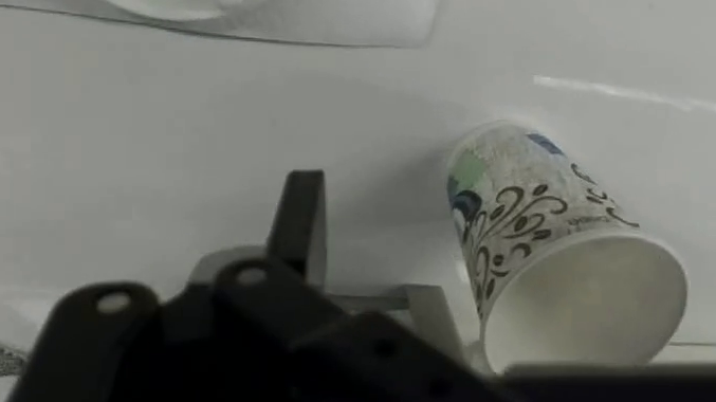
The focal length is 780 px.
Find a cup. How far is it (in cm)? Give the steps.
Location: (609, 271)
Endpoints: (467, 266), (640, 226)
Apparent size = sqrt((640 - 467)^2 + (266 - 226)^2) = 178 px
Real size ≈ 7.3 cm
Depth = focal length * real size / apparent size = 780 * 7.3 / 178 = 32.0 cm
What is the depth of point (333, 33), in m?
0.35
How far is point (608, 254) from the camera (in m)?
0.31
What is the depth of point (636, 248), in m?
0.30
